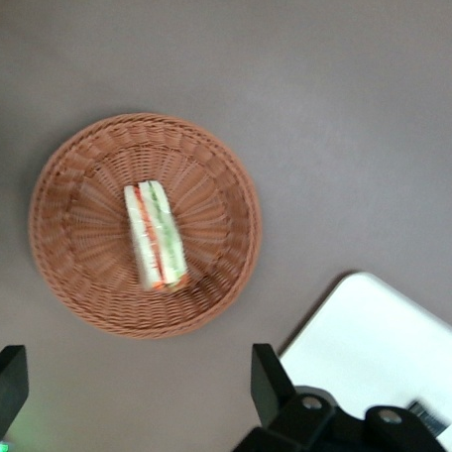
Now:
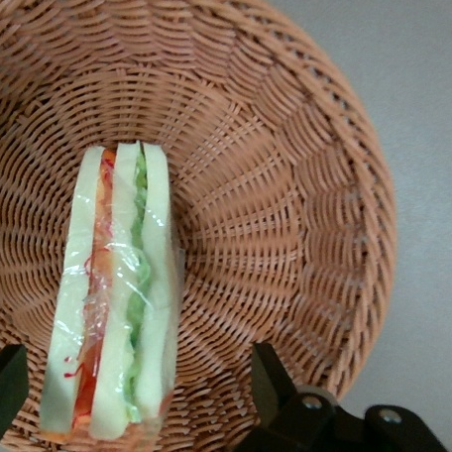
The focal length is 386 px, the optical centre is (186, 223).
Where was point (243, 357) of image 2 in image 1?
[209, 269]
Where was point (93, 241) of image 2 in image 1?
[144, 224]
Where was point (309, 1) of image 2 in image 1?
[207, 109]
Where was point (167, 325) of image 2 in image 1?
[180, 247]
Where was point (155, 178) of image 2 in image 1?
[159, 195]
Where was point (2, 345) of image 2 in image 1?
[94, 289]
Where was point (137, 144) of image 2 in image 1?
[146, 181]
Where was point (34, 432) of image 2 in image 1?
[121, 323]
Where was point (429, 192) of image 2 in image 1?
[273, 178]
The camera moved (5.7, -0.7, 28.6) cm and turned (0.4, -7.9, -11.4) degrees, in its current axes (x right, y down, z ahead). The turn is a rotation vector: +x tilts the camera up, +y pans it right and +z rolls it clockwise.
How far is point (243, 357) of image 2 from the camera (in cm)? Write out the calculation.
Same point in image 1: (209, 269)
Lens distortion: small
Corrected for the turn = (209, 269) rotated by (-0.4, 7.9, 11.4) degrees = (253, 282)
Parallax in y = 282 − 357 = -75 px
Pixels from centre = 282 − 223 = 59 px
Depth = (focal length × move down − pixels from centre × move ahead) / parallax = (386 × (-0.7) − 59 × 28.6) / (-75) = (-270.2 − 1687.4) / (-75) = -1957.6 / (-75) = 26.1 cm
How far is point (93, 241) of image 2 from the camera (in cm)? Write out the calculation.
Same point in image 1: (144, 224)
Lens distortion: small
Corrected for the turn = (144, 224) rotated by (-0.4, 7.9, 11.4) degrees = (197, 224)
Parallax in x = 197 − 93 = 104 px
Pixels from centre = 197 − 186 = 11 px
Depth = (focal length × move right − pixels from centre × move ahead) / parallax = (386 × 5.7 − 11 × 28.6) / 104 = (2200.2 − 314.6) / 104 = 1885.6 / 104 = 18.1 cm
